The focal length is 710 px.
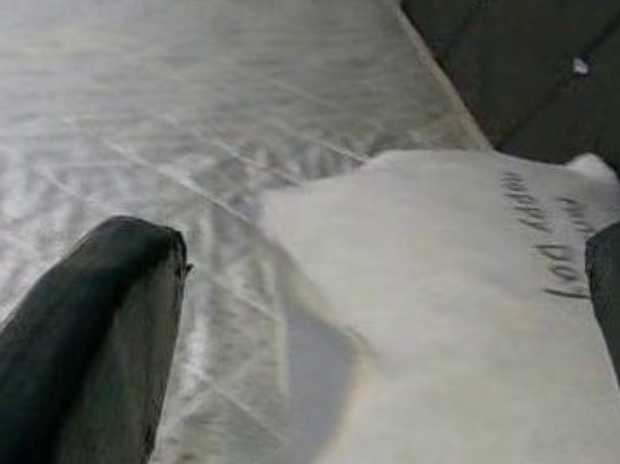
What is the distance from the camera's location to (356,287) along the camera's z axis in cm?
47.3

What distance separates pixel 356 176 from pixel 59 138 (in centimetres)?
42.1

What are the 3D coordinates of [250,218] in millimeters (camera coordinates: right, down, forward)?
(-61, -15, 745)

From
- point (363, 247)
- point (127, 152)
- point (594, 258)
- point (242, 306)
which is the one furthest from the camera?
point (127, 152)

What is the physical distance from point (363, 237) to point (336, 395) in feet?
0.442

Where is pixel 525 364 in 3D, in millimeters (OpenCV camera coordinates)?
(118, 72, 385)

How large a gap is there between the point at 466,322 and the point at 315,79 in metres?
0.663

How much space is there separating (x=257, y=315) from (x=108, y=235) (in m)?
0.550

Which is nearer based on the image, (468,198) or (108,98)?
(468,198)

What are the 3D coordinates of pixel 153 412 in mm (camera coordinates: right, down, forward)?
(-20, 24, 95)

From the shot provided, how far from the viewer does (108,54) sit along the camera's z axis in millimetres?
1028

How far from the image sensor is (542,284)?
1.418ft

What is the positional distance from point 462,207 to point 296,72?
576mm

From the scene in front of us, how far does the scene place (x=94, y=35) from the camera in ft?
3.549

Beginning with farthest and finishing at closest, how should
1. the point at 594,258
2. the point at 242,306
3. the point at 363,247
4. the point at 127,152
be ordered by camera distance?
the point at 127,152 > the point at 242,306 > the point at 363,247 > the point at 594,258

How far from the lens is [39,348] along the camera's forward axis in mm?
68

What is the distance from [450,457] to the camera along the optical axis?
35.8cm

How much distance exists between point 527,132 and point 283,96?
1.110 feet

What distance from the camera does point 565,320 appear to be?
406mm

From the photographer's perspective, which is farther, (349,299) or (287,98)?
(287,98)

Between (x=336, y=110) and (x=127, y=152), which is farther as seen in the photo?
(x=336, y=110)

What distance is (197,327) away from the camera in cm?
61.6

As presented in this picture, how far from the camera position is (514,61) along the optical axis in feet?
2.687
